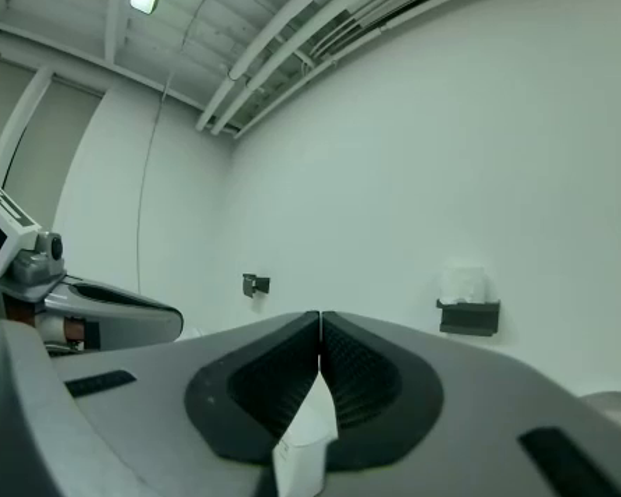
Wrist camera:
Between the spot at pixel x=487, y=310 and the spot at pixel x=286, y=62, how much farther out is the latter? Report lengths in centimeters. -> 100.4 cm
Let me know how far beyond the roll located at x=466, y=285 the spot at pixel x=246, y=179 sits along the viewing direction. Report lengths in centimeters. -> 131.2 cm
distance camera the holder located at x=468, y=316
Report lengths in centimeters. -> 51.0 cm
